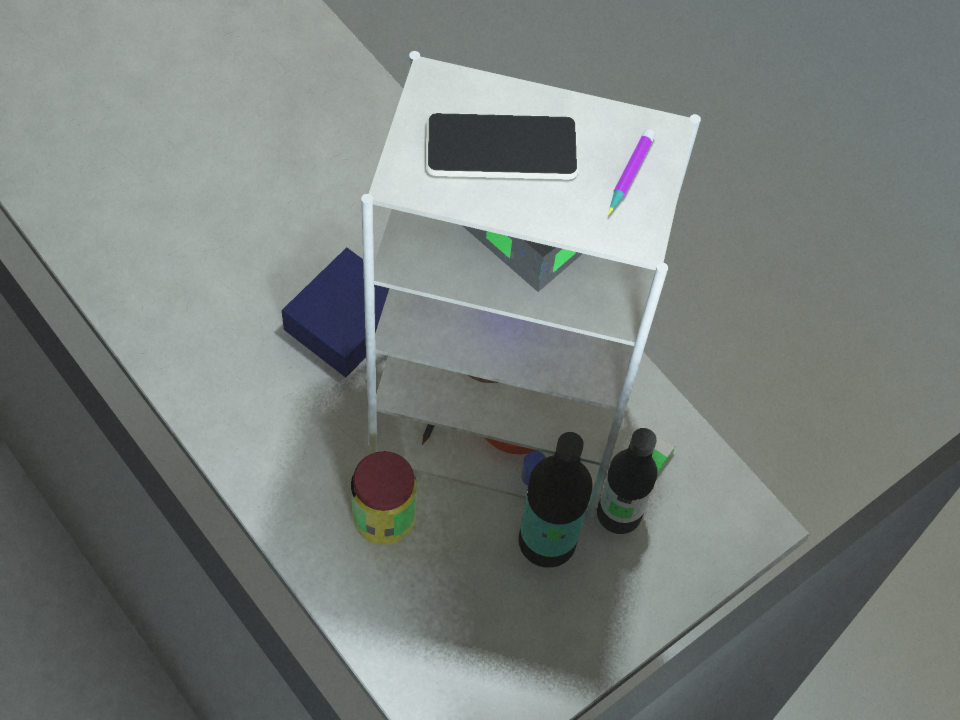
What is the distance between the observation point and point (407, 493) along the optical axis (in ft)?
6.424

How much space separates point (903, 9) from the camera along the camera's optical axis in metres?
3.565

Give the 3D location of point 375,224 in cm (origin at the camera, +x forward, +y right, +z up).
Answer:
(228.5, -15.0, 19.5)

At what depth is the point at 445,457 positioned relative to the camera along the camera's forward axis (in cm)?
211.2

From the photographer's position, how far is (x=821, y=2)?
11.689ft

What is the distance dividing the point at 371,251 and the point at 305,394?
0.557 m

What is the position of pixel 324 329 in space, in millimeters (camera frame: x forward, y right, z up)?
(2138, -209, 41)

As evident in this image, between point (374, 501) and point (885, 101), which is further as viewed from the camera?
point (885, 101)

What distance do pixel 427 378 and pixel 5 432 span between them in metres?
1.107

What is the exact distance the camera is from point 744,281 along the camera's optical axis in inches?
126.53

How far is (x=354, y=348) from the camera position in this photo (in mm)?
2127

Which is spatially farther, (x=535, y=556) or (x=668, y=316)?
(x=668, y=316)

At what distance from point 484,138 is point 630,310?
252 mm

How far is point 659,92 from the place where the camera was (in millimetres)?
3424

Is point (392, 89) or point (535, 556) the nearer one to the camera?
point (535, 556)

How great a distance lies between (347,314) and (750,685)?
71.8 centimetres

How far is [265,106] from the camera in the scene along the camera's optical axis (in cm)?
237.2
